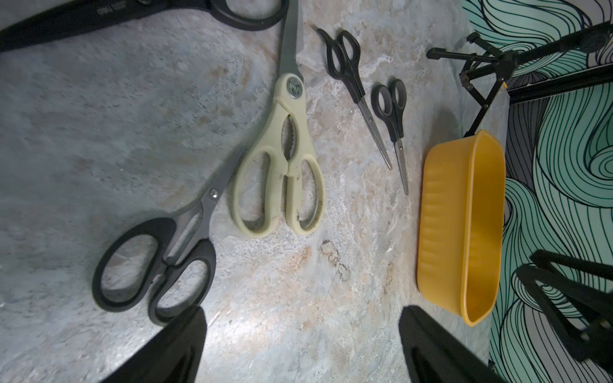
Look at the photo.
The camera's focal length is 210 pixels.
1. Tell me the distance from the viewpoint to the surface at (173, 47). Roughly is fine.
About 0.13 m.
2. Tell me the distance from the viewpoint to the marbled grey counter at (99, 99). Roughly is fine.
About 0.11 m.
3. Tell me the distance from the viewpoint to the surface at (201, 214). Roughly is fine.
About 0.14 m.
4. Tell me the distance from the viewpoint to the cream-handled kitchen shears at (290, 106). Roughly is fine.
About 0.17 m.
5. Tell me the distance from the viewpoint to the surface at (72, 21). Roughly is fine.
About 0.10 m.
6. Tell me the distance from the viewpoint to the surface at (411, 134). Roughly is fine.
About 0.30 m.
